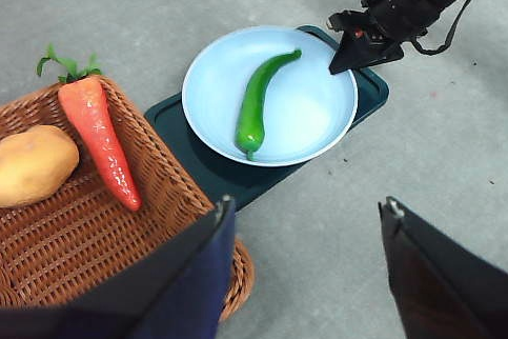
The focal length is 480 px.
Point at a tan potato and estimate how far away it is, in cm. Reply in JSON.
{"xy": [29, 164], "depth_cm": 41.9}
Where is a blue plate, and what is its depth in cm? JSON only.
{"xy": [309, 103], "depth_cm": 57.3}
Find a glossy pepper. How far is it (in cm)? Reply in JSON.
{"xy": [249, 138], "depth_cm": 50.6}
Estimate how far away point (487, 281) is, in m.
0.085
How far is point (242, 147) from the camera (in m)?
0.513
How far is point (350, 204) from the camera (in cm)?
49.8
